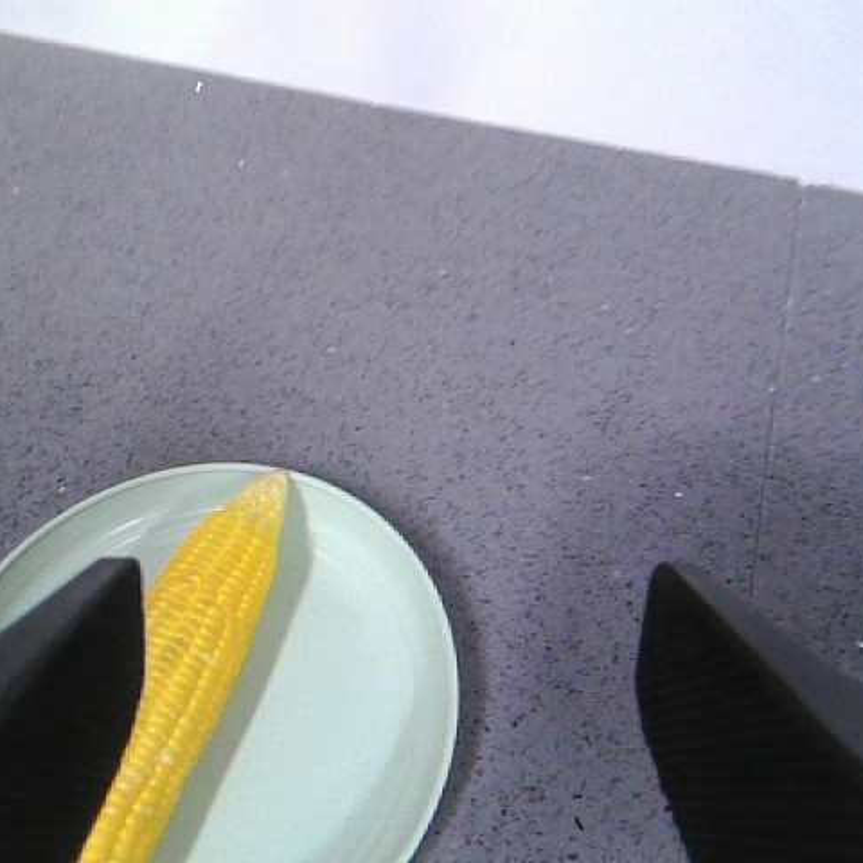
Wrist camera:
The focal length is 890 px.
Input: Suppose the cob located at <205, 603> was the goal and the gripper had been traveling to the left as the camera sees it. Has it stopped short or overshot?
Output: stopped short
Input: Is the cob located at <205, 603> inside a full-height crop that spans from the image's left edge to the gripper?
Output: yes
